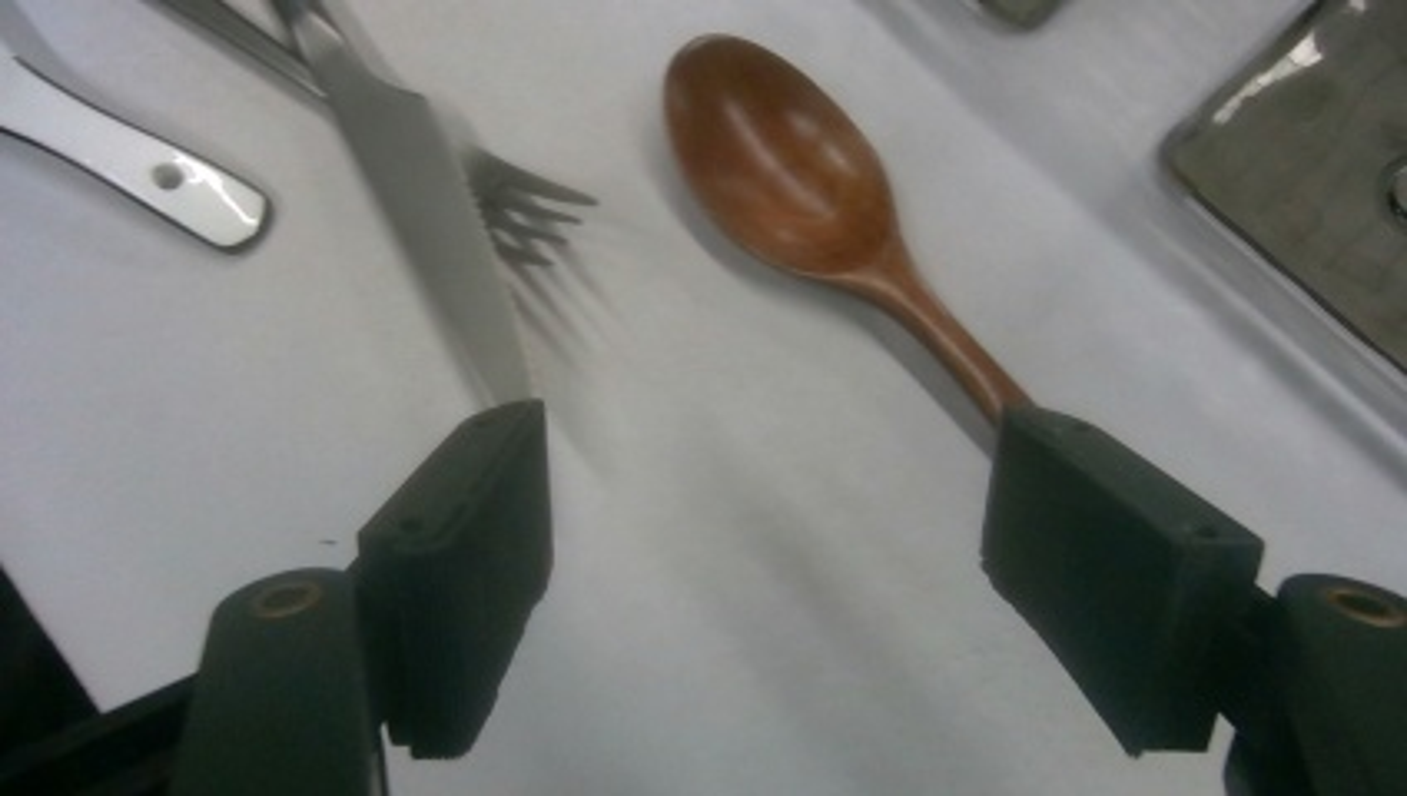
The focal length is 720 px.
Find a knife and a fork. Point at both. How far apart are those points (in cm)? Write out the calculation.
Knife: at (393, 134), depth ≈ 16.7 cm
Fork: at (519, 197), depth ≈ 17.6 cm
Offset in the image plane ≈ 3.0 cm
Depth offset = 17.6 - 16.7 = 0.9 cm
Total distance = √(offset in the image plane² + depth offset²) = √(3.0² + 0.9²) = 3.1 cm
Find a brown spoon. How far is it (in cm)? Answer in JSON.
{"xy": [778, 160], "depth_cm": 16.1}
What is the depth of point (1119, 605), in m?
0.073
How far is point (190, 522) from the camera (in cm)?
15.8
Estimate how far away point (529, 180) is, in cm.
17.5
